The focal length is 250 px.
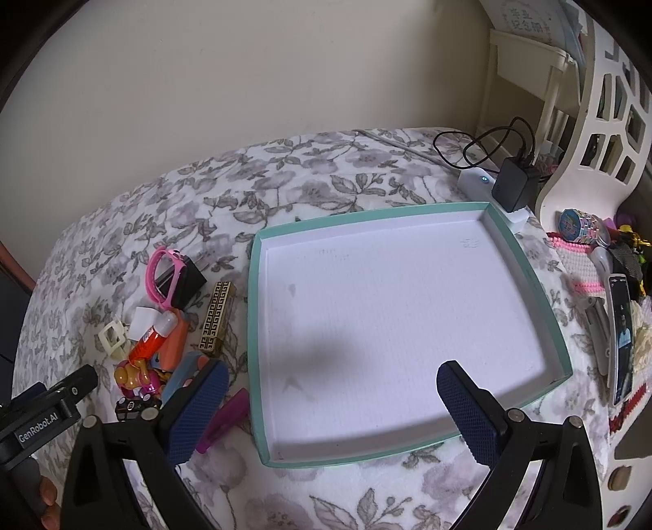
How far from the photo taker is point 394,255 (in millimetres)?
268

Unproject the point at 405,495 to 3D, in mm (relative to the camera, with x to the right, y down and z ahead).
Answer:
(62, 172, 148)

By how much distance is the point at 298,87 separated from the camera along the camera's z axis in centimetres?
38.0

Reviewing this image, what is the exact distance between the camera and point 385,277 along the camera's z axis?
25.4cm

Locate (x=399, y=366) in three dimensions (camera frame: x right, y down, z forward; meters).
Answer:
(0.061, 0.070, 0.207)

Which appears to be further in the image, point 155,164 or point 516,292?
point 155,164

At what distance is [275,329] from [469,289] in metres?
0.204

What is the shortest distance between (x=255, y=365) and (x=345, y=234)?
174 millimetres

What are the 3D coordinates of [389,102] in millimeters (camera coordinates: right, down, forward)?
(126, -396, 419)

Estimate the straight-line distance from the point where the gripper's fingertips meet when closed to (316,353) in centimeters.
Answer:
9.6

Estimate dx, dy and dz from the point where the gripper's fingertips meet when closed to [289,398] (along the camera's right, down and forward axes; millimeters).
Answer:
(-36, 60, 73)

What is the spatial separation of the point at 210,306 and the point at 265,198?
7.17 inches

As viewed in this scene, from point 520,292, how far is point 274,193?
1.157 ft

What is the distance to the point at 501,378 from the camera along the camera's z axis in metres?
0.186

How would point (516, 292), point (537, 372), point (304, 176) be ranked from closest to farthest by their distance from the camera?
point (537, 372)
point (516, 292)
point (304, 176)

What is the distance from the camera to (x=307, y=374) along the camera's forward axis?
0.696 ft

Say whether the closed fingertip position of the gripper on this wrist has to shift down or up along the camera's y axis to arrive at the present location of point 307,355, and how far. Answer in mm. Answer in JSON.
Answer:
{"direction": "down", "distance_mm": 25}

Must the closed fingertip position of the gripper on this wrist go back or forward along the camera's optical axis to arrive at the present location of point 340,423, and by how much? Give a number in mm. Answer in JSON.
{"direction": "forward", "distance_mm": 58}

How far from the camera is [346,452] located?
174mm

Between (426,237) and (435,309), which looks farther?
(426,237)

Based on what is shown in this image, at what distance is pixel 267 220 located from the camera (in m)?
0.313

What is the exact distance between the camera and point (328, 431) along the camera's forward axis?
18.4 cm

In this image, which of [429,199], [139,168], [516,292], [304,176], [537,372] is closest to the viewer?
[537,372]

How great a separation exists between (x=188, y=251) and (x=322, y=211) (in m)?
0.195

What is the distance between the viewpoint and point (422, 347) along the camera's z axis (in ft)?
0.699

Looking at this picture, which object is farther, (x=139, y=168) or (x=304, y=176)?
(x=139, y=168)

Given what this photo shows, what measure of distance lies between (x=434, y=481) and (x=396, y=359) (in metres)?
0.120
